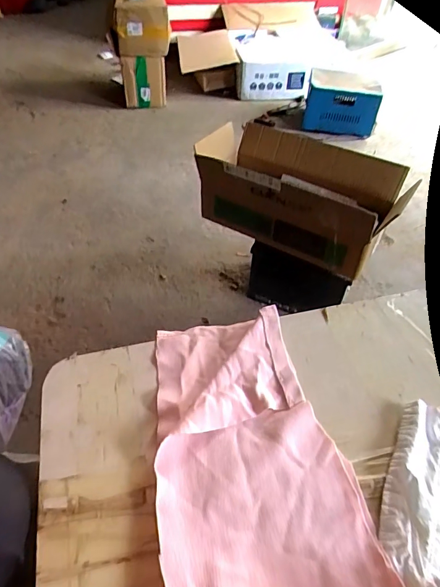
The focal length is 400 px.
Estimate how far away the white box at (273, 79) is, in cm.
164.7
